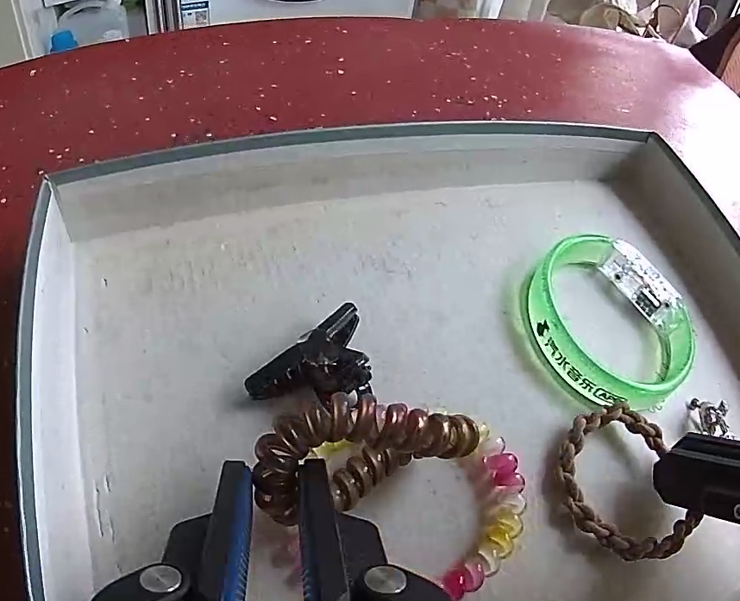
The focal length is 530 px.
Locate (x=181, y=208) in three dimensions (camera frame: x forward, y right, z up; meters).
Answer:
(0.192, -0.071, 0.036)

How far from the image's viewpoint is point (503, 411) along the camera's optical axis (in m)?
0.173

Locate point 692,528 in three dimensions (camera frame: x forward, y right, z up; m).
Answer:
(0.142, 0.111, -0.071)

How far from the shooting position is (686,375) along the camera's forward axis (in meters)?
0.178

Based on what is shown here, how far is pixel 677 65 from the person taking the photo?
0.432 metres

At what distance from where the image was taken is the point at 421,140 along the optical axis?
0.689 ft

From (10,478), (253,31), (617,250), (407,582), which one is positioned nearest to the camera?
(407,582)

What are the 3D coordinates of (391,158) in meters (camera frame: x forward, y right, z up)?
(0.211, 0.010, 0.058)

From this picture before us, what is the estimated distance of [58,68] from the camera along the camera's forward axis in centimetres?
26.5

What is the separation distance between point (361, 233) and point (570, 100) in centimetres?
21.1

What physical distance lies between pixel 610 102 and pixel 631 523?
0.959 ft

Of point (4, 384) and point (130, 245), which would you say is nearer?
point (4, 384)

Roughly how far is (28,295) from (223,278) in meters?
0.071

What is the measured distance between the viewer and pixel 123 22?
3.127ft

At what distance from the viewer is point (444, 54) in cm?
32.6

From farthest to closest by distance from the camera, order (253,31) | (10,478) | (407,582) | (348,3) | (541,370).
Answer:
(348,3), (253,31), (541,370), (10,478), (407,582)

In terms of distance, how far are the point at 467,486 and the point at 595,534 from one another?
0.047m

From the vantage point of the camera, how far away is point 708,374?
0.201 metres

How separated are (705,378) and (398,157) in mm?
163

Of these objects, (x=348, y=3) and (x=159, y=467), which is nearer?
(x=159, y=467)

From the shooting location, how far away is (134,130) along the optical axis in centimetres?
23.4

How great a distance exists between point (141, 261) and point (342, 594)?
0.487ft

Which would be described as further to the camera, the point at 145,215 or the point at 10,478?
the point at 145,215
